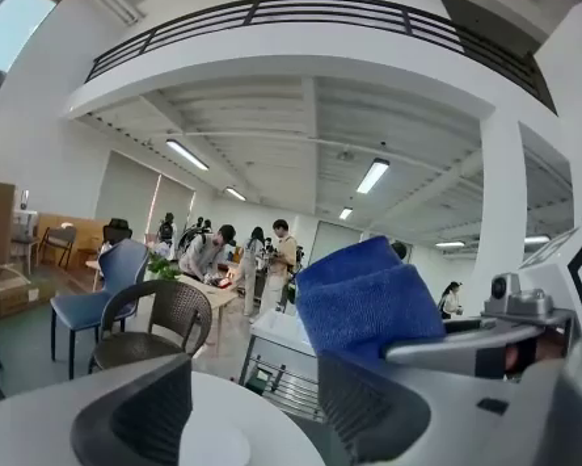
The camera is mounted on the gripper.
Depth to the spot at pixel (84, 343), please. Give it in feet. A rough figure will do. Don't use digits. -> Three feet
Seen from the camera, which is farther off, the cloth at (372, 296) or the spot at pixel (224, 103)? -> The spot at pixel (224, 103)
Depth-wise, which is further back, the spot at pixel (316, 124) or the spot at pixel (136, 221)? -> The spot at pixel (136, 221)
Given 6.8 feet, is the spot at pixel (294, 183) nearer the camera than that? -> No
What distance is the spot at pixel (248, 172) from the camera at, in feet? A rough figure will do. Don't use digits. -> Fifteen feet
